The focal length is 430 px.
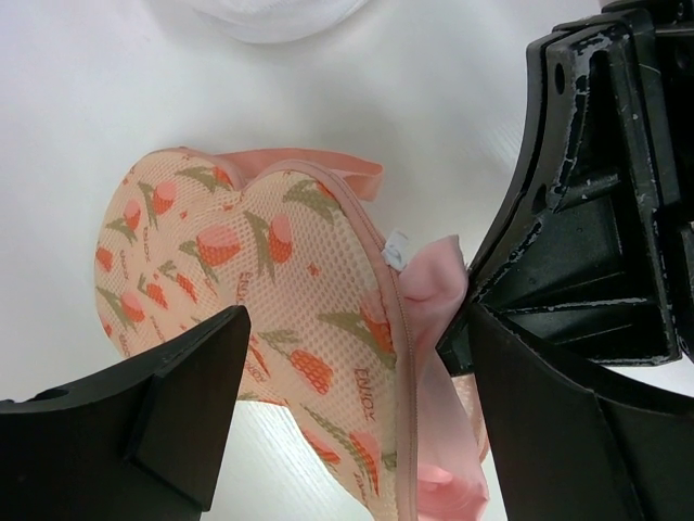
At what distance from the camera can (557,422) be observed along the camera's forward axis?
0.264 feet

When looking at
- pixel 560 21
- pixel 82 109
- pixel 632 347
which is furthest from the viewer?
pixel 82 109

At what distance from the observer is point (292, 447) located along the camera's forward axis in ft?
1.124

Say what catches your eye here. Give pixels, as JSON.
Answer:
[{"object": "white mesh pouch", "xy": [277, 16]}]

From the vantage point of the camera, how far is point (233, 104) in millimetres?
325

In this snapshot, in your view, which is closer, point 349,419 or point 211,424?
point 211,424

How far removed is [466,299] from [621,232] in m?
0.051

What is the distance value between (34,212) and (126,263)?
12.7 cm

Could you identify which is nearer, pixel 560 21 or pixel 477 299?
pixel 477 299

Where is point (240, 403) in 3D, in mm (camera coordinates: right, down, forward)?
(-91, 115, 343)

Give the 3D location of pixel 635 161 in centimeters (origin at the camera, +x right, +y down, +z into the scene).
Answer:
(7.0, -2.5, 10.4)

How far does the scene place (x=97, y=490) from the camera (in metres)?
0.067

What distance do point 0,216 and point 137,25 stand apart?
0.192m

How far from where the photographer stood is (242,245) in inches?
7.48

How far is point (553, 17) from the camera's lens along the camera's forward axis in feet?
0.998

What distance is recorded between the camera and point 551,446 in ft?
0.274

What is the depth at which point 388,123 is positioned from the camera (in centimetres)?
31.8

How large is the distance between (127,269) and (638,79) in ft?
0.963
